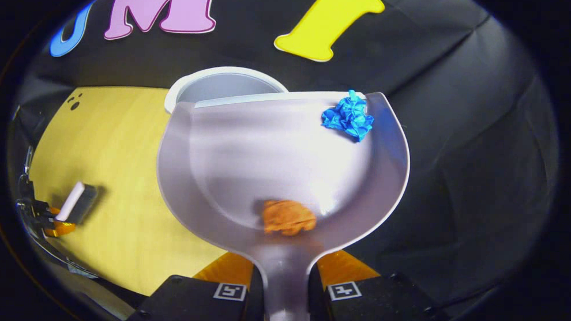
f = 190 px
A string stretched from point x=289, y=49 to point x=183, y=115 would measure fourteen inches.
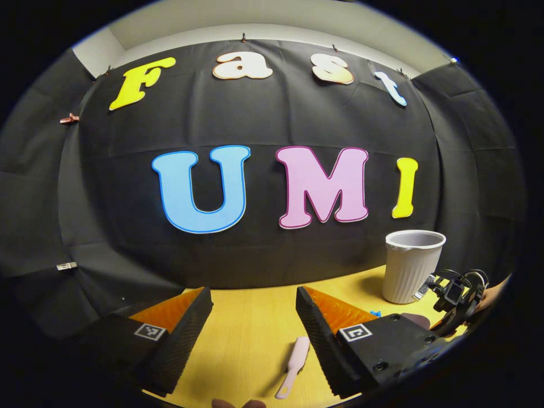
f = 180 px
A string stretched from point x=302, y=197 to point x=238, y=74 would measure twenty inches.
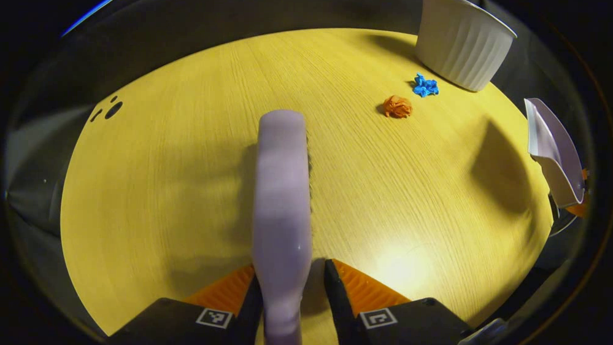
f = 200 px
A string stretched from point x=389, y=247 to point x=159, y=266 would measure nine inches.
